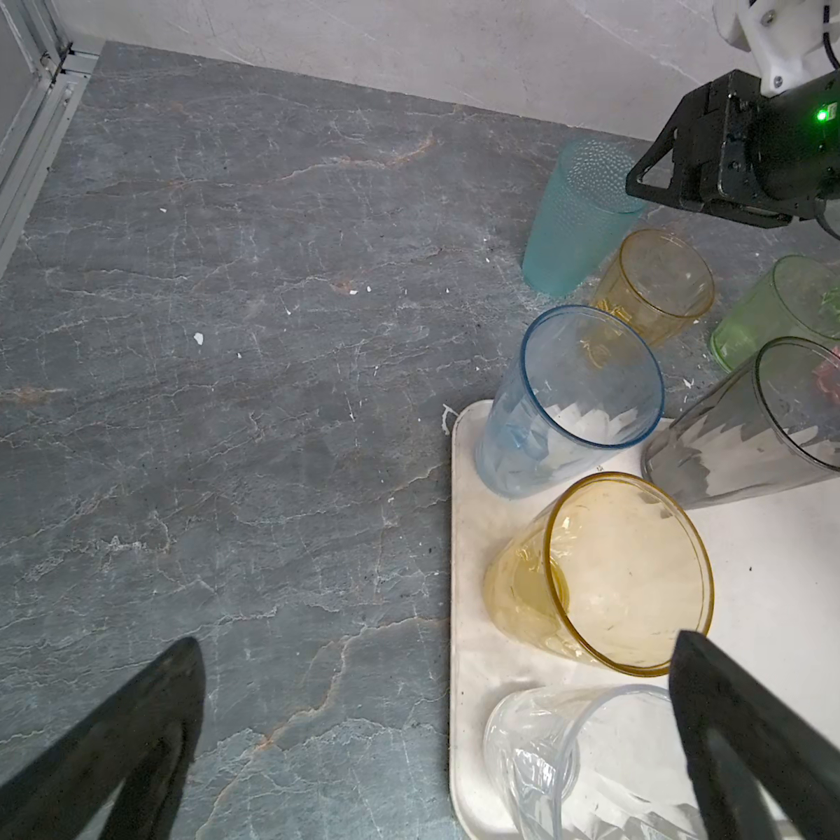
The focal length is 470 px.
Prompt: how much to move the arm left or right and up or down so it lines up with the tall translucent blue tumbler @ (587, 217)
(a) 12 centimetres left, 4 centimetres down
(b) 12 centimetres left, 4 centimetres up
(c) 12 centimetres right, 4 centimetres down
(d) 12 centimetres right, 4 centimetres up
Response: (d)

Prompt: Estimate how far the tray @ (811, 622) sits to the left or right of the gripper tips.
(a) 30 centimetres right
(b) 30 centimetres left
Response: (a)

Prompt: Forward gap along the tool axis between gripper tips and the tray?
(a) 40 centimetres
(b) 58 centimetres
(c) 19 centimetres
(d) 28 centimetres
Response: (c)

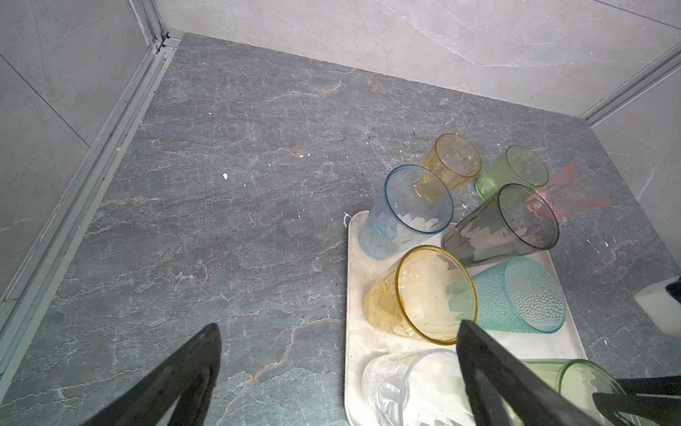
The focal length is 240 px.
Prompt: how much to move the arm left or right and up or down so it lines up with the tray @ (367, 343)
(a) 4 centimetres right, 21 centimetres down
(b) 4 centimetres right, 21 centimetres up
(c) 4 centimetres left, 21 centimetres down
(d) 4 centimetres left, 21 centimetres up
Response: (a)

Prompt: Estimate how far the tall translucent blue tumbler @ (415, 188) sits to the left or right of the gripper tips.
(a) 10 centimetres right
(b) 10 centimetres left
Response: (a)

Prompt: Forward gap along the tool axis between gripper tips and the tray?
(a) 14 centimetres
(b) 20 centimetres
Response: (a)

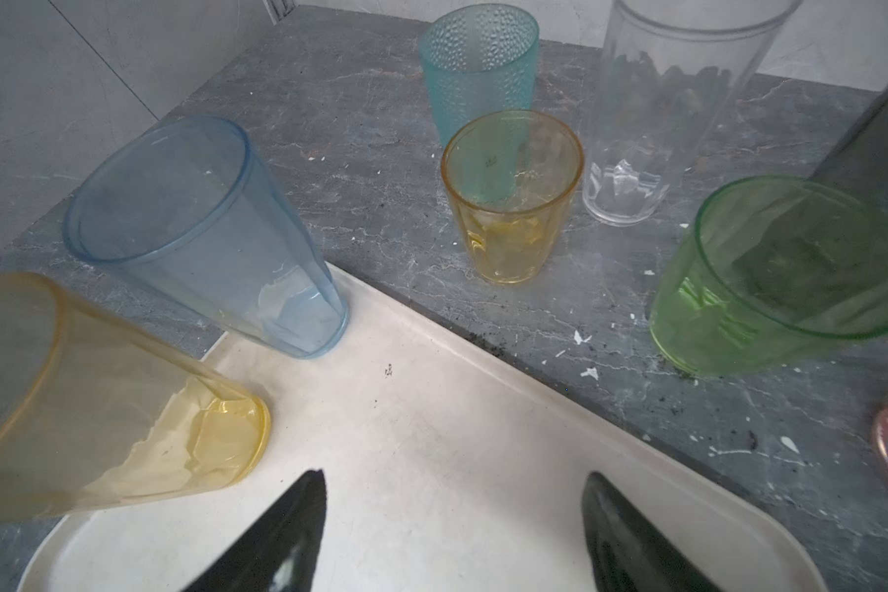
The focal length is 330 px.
Prompt: how much to move the arm left or right and up or down so it lines up with the tall translucent blue tumbler @ (202, 227)
(a) 10 centimetres right, 5 centimetres down
(b) 10 centimetres right, 5 centimetres up
(c) 10 centimetres left, 5 centimetres up
(d) 10 centimetres left, 5 centimetres down
Response: (c)

Prompt: Forward gap along the tool axis between gripper tips and the tray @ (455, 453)?
(a) 16 centimetres
(b) 30 centimetres
(c) 8 centimetres
Response: (c)

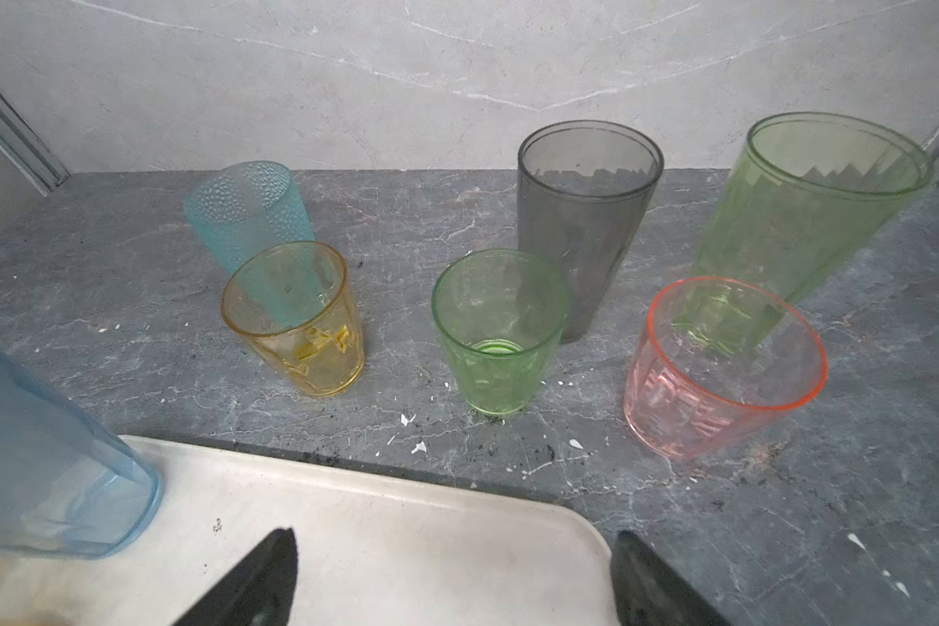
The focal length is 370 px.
Prompt: how much to move the arm left or right and up or down so it lines up with the tray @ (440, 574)
(a) 0 centimetres left, 13 centimetres up
(b) 0 centimetres left, 13 centimetres down
Response: (b)

Prompt: Forward gap along the tool axis between gripper tips and the short amber tumbler @ (289, 308)?
(a) 13 centimetres
(b) 22 centimetres
Response: (b)

